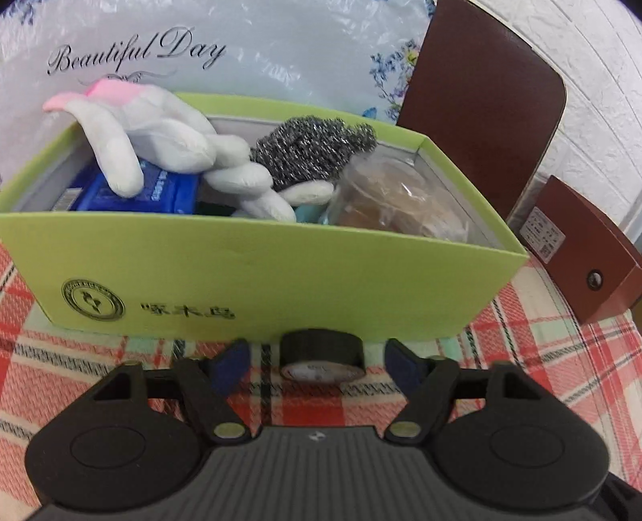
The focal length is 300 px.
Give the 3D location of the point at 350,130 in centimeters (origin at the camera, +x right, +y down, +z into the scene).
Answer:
(1.8, -7.5, 14.6)

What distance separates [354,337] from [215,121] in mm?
188

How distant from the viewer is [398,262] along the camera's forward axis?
121 millimetres

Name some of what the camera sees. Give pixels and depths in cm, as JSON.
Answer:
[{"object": "lime-green box", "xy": [281, 281], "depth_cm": 12.2}, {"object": "steel wool ball", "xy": [309, 148], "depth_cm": 14.7}, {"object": "black tape roll", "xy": [321, 349], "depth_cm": 13.9}, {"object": "floral plastic bag", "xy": [241, 60], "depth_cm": 18.0}]

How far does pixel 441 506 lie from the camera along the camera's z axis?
36mm

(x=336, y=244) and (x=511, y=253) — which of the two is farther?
(x=511, y=253)

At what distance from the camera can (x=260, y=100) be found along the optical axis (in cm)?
19.8

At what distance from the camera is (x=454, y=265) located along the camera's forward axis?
0.421ft

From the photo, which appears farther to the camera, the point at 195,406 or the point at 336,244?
the point at 336,244

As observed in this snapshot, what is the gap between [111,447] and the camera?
0.044m

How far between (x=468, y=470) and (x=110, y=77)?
1.000 feet

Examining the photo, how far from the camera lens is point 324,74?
199 millimetres

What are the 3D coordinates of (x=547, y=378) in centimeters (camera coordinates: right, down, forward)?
(20.7, 9.7, 19.5)

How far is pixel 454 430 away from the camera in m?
0.055

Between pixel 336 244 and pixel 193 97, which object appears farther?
pixel 193 97

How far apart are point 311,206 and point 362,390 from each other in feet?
0.347

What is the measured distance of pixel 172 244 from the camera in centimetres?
9.9

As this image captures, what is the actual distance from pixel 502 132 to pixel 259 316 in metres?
0.299
